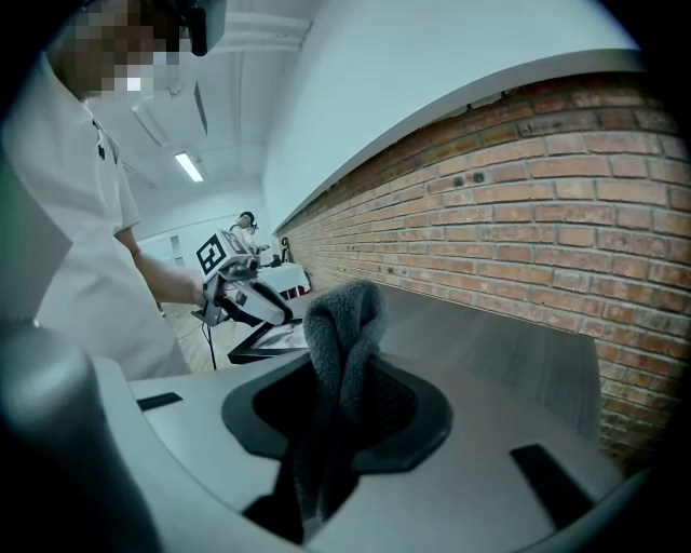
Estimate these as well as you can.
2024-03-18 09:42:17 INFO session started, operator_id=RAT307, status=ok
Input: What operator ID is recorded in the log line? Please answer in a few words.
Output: RAT307
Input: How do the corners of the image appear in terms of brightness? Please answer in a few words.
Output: Dark, with heavy vignetting
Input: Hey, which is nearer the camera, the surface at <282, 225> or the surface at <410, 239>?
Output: the surface at <410, 239>
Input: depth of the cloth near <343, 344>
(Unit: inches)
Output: 3.6 inches
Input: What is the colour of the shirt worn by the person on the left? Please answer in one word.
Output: White
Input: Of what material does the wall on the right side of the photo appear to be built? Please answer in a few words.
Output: Exposed brick
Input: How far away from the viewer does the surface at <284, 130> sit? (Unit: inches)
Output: 56.1 inches
